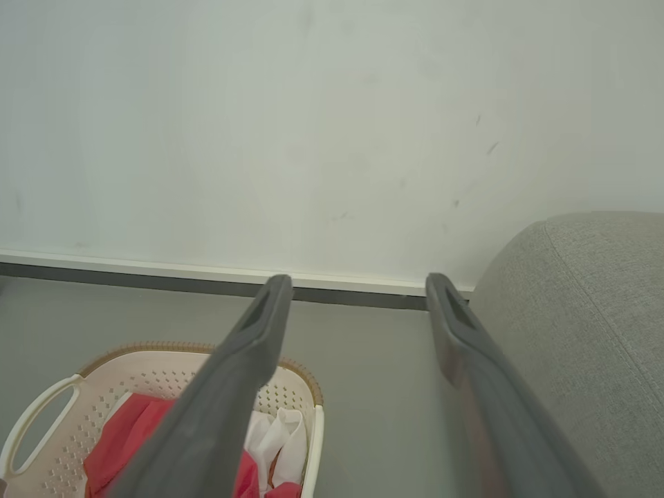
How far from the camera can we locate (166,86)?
484 mm

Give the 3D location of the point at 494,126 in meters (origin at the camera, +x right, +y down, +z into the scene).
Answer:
(0.218, -0.166, 0.445)

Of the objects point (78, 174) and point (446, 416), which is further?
point (78, 174)

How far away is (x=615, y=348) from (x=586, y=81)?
14.18 inches

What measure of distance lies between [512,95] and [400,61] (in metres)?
0.150

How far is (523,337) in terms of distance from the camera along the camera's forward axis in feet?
0.978

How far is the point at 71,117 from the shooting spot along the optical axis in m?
0.528

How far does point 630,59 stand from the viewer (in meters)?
0.378

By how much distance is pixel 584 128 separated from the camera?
0.427 m

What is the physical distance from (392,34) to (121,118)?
38.9 centimetres

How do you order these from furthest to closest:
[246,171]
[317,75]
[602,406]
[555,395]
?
[246,171], [317,75], [555,395], [602,406]

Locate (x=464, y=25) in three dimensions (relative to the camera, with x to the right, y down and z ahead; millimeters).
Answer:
(154, -261, 393)

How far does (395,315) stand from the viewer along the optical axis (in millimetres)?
625

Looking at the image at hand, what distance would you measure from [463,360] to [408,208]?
47.4cm

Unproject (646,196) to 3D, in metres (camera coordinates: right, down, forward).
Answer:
(0.475, -0.083, 0.459)

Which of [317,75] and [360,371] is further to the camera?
[360,371]

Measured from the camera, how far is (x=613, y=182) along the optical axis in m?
0.457

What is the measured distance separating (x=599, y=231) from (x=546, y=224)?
0.172ft

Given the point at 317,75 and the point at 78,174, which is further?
the point at 78,174

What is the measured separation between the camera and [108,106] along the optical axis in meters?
0.510

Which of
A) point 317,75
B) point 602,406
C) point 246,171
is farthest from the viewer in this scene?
point 246,171

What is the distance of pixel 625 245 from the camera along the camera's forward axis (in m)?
0.274

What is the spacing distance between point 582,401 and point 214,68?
530 mm
